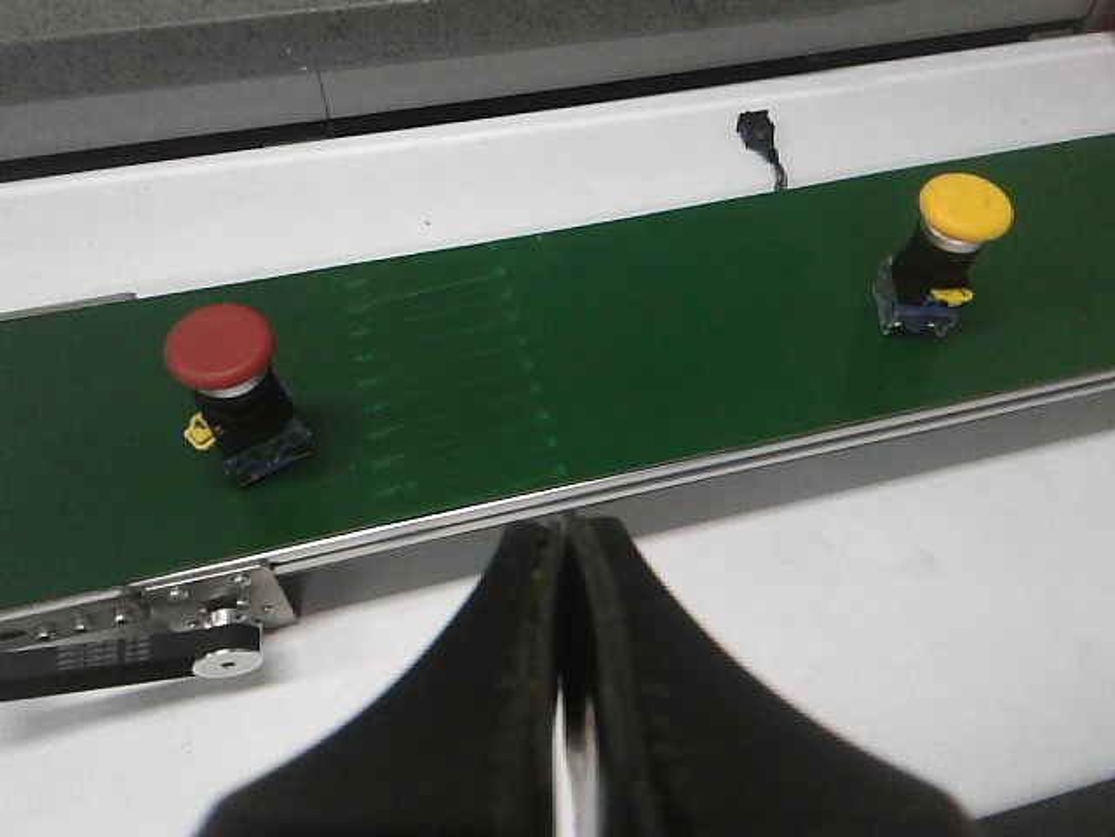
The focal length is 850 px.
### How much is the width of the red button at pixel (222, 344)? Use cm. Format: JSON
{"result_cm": 3.7}

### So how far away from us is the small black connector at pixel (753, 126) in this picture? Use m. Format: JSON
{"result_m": 0.588}

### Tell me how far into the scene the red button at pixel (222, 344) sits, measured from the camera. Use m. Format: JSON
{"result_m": 0.313}

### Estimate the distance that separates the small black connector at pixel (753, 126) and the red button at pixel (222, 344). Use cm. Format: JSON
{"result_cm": 40.8}

